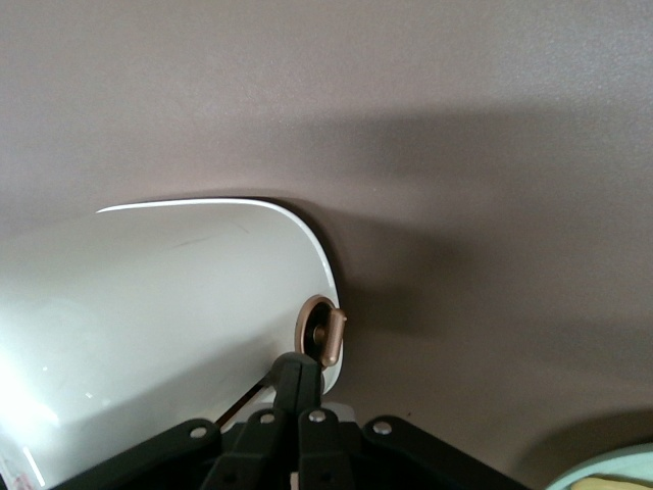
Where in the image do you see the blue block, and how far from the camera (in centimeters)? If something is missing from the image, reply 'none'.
none
Point to the toaster, then give the depth in centimeters. If something is missing from the image, reply 'none'.
x=153, y=327, 13.4 centimeters
whats closer to the camera point x=288, y=44 or point x=594, y=200
point x=594, y=200
Out of point x=578, y=241 and point x=167, y=41, which is closer in?
point x=578, y=241
